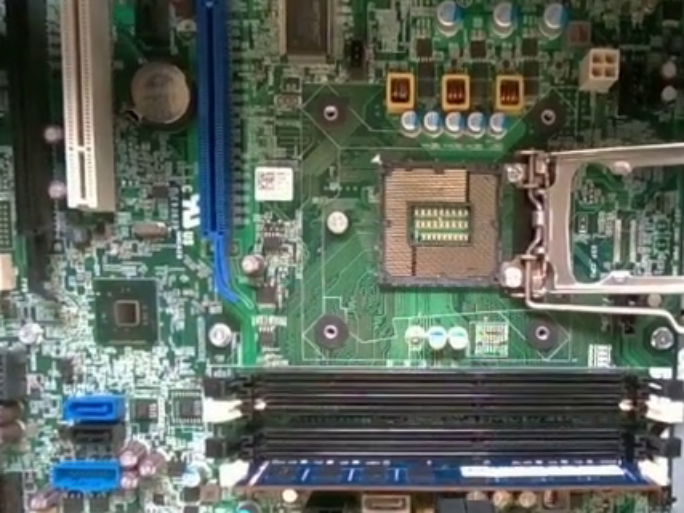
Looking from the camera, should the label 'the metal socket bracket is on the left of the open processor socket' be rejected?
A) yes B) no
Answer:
A) yes
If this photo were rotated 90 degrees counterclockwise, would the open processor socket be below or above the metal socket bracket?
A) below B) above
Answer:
A) below
